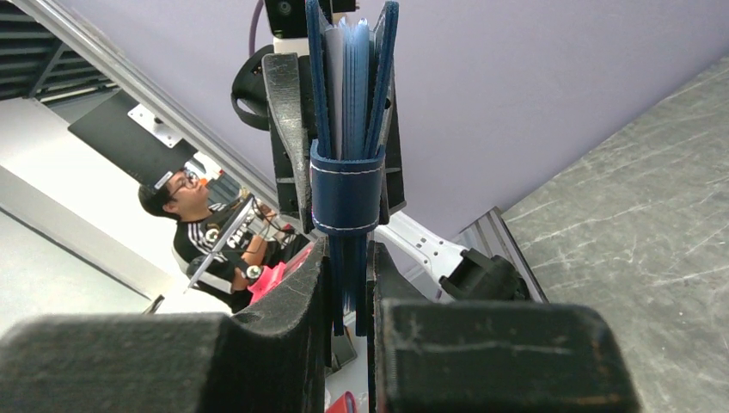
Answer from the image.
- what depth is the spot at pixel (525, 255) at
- 63.4 cm
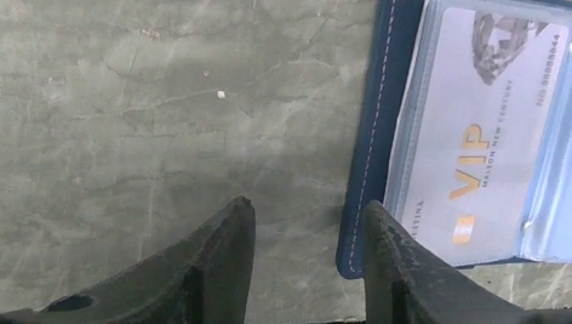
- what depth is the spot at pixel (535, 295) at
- 22.1 cm
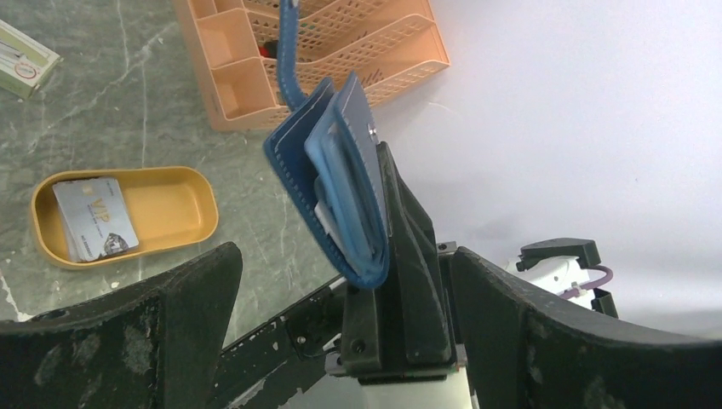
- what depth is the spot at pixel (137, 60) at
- 51.0 cm
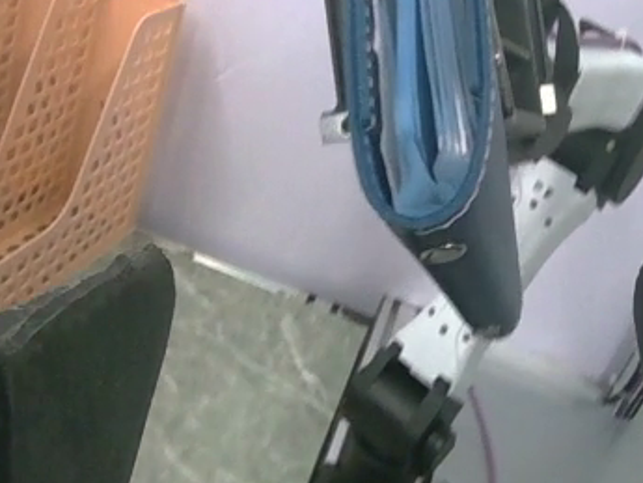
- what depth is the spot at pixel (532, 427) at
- 84.2 cm
